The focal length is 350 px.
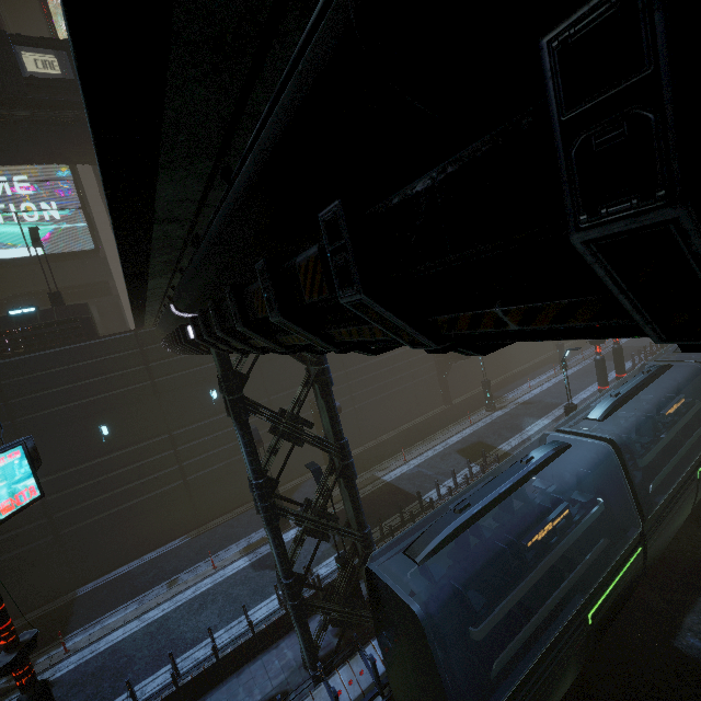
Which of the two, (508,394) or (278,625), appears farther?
(508,394)

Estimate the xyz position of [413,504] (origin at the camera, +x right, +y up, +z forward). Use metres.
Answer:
(3.21, -7.85, 17.88)

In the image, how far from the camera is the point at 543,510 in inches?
370

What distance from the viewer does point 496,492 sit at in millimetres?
8945

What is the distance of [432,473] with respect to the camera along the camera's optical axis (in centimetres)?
2031

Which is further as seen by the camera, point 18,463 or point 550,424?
point 550,424

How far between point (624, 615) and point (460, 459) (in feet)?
33.7

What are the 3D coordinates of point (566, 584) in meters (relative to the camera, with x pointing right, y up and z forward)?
(5.48, -5.92, 8.88)

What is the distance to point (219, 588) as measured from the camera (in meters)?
15.3

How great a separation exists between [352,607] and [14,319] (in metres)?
20.2

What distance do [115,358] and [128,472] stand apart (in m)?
6.16

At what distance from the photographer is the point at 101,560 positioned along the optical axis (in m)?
18.4

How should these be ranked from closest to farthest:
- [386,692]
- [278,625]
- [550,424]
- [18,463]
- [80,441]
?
[18,463] → [386,692] → [278,625] → [80,441] → [550,424]

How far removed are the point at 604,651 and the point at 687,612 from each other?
3.06 metres

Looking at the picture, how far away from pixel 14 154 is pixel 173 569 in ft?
79.5

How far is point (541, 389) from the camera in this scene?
1142 inches

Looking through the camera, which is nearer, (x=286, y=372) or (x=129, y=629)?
(x=129, y=629)

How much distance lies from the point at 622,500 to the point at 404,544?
27.2 feet

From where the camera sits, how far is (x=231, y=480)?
858 inches

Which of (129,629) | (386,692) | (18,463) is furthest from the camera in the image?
(129,629)

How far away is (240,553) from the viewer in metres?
17.4

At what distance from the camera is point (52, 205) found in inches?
1001

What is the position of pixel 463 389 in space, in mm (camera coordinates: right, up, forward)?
(10512, -3605, 32500)
